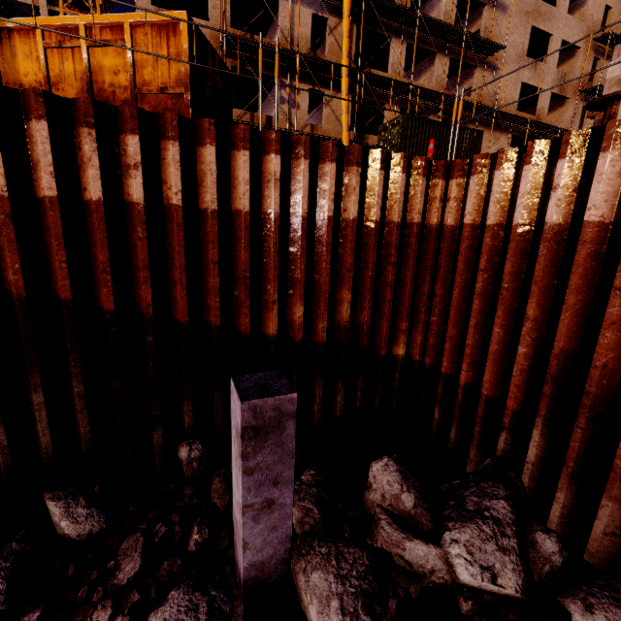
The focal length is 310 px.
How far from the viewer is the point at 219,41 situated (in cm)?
1742

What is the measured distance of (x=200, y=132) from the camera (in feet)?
15.0

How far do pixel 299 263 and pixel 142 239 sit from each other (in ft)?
8.14

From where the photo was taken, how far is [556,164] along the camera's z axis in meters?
4.54

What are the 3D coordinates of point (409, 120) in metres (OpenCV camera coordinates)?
(5.61, -10.69, 17.50)

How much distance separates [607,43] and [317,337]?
42.3 m

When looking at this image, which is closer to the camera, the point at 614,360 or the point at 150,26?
the point at 614,360

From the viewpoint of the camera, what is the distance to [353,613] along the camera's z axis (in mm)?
3104

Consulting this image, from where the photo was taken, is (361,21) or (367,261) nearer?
(367,261)

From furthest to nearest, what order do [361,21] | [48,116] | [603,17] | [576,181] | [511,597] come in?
[603,17], [361,21], [576,181], [48,116], [511,597]

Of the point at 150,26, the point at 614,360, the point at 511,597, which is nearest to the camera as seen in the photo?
the point at 511,597

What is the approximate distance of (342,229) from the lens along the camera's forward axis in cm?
583

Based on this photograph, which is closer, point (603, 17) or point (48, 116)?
point (48, 116)

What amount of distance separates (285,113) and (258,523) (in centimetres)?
2197

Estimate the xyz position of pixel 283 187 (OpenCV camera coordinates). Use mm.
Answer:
(-448, -2060, 5211)

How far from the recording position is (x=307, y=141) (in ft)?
16.7

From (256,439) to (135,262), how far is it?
127 inches

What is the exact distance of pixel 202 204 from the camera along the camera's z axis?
480 centimetres

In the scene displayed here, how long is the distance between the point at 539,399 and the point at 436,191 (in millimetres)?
4237

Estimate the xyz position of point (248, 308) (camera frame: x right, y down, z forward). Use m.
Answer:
(-1.07, -0.04, 5.37)

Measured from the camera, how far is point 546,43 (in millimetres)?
28141

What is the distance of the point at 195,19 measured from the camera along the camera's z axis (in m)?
16.8

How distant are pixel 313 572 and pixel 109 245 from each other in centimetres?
494
